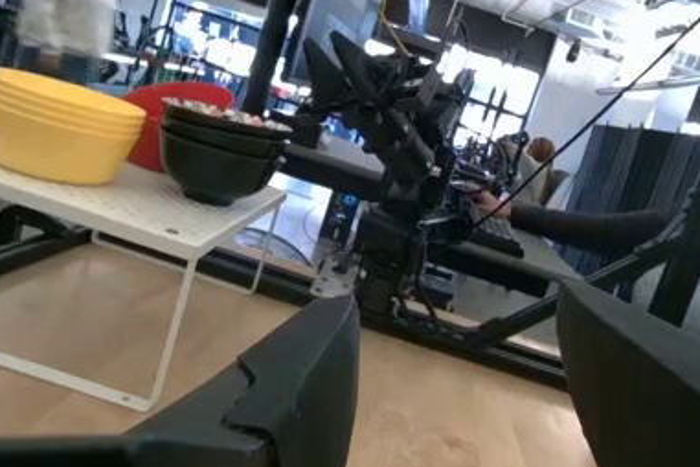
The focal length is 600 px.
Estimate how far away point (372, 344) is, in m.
0.716
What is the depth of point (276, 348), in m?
0.079
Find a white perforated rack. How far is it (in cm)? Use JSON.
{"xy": [138, 210], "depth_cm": 45.5}
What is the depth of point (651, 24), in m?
4.954
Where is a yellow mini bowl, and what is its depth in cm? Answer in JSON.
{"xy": [15, 79], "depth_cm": 44.0}
